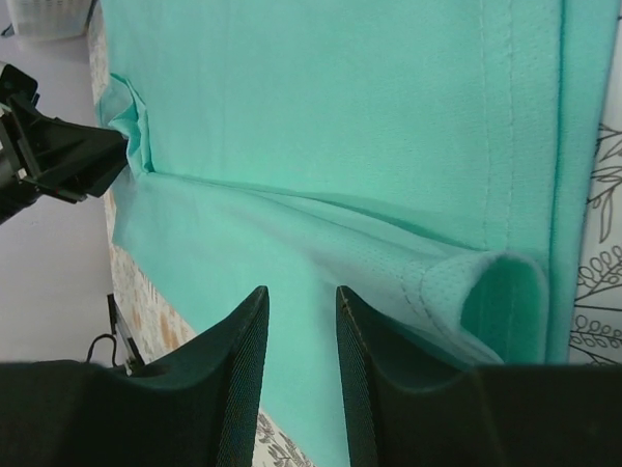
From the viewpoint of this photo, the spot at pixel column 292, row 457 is 8.1 in away.
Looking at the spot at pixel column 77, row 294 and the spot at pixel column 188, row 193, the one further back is the spot at pixel column 77, row 294.
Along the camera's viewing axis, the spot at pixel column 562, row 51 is 3.2 in out.
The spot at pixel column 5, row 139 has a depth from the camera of 15.3 in.
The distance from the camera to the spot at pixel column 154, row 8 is 12.7 in.
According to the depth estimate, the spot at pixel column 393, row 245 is 4.9 in from the camera.
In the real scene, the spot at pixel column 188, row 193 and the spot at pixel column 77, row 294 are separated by 27.7 in, point to point.
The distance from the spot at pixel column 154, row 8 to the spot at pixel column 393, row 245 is 12.1 in.
